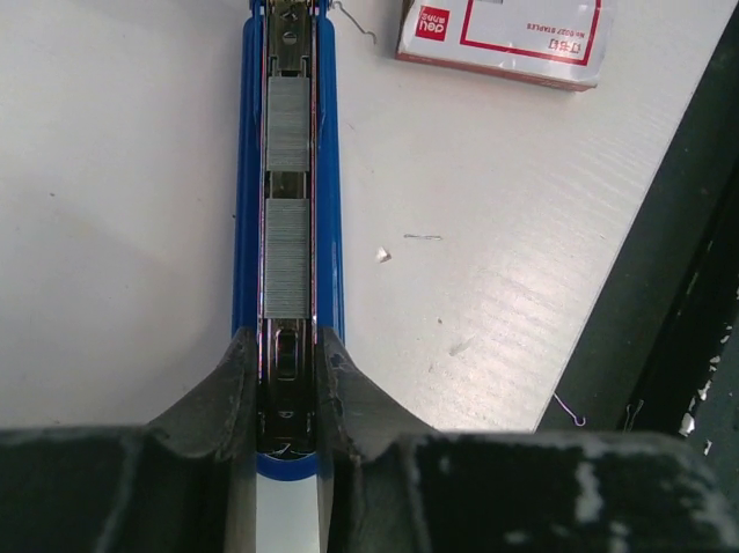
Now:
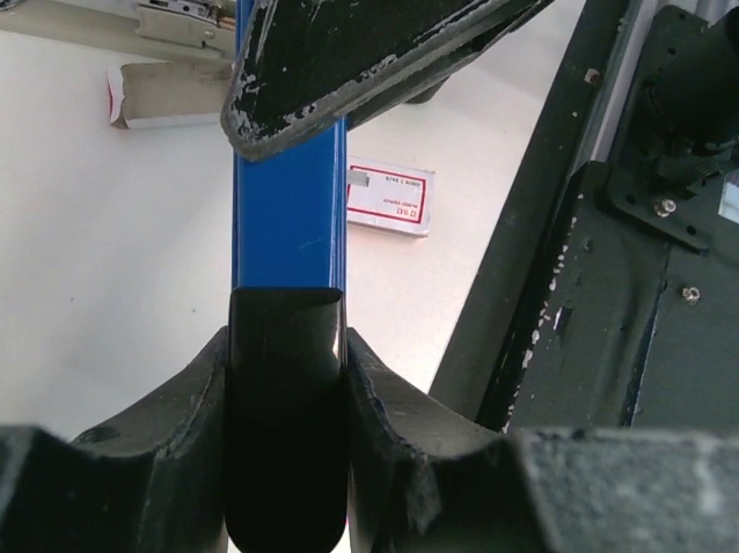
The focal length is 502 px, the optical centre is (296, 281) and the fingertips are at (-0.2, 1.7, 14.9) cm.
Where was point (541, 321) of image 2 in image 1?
out of view
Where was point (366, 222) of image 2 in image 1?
[496, 66]
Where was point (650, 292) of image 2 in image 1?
out of view
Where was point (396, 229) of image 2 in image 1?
[545, 76]
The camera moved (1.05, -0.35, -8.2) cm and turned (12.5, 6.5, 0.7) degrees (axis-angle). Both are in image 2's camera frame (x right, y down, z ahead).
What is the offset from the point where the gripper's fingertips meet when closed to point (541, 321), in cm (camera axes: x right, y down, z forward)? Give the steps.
Same point in image 1: out of view, so can't triangulate
Depth ≈ 27.1 cm
Right of the camera ≈ 13.4 cm
Down from the camera ≈ 2.1 cm
Offset = (right, down, depth) - fingertips = (13.4, 2.1, 27.1) - (-0.2, 1.7, 14.9) = (13.6, 0.4, 12.2) cm
Between the fingers? no
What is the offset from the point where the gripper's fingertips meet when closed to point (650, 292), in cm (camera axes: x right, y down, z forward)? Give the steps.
Same point in image 1: out of view, so can't triangulate
Depth ≈ 28.4 cm
Right of the camera ≈ 20.3 cm
Down from the camera ≈ 0.6 cm
Offset = (right, down, depth) - fingertips = (20.3, 0.6, 28.4) - (-0.2, 1.7, 14.9) = (20.5, -1.1, 13.5) cm
Between the fingers? no
